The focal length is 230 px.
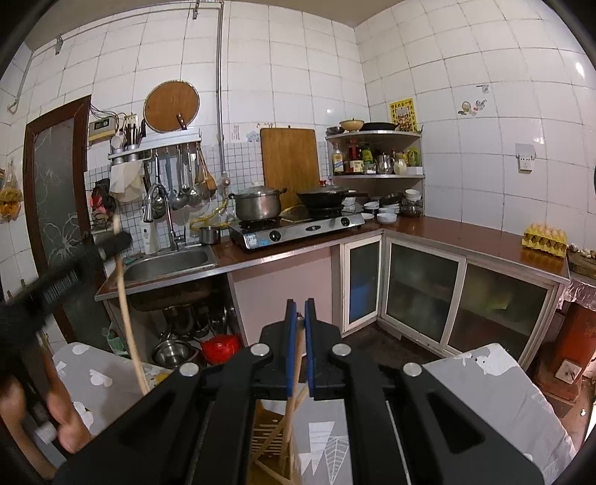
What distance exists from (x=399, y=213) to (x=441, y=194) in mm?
383

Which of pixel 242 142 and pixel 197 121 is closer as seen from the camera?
pixel 197 121

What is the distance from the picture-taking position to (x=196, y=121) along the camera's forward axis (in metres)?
1.21

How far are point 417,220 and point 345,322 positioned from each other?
86.4 centimetres

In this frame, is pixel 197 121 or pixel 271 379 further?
pixel 197 121

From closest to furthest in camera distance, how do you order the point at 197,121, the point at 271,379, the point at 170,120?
the point at 271,379
the point at 170,120
the point at 197,121

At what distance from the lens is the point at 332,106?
5.425 ft

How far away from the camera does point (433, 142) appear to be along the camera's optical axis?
1.38 m

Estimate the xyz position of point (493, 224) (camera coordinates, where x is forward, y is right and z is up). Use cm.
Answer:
(111.4, 129.0, 13.7)

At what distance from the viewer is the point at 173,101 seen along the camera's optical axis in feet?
3.55

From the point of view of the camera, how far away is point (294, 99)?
4.885 ft

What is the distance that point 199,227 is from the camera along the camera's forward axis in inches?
51.82

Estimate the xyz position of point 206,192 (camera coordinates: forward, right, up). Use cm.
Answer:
(129.3, -56.3, 31.8)

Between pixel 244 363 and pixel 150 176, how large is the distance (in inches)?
56.57

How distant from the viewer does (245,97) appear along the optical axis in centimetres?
131.8

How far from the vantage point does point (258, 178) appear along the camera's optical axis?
1.49 metres

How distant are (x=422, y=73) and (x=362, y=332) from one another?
2.05m

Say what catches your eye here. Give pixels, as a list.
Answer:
- grey white-patterned tablecloth (495, 396)
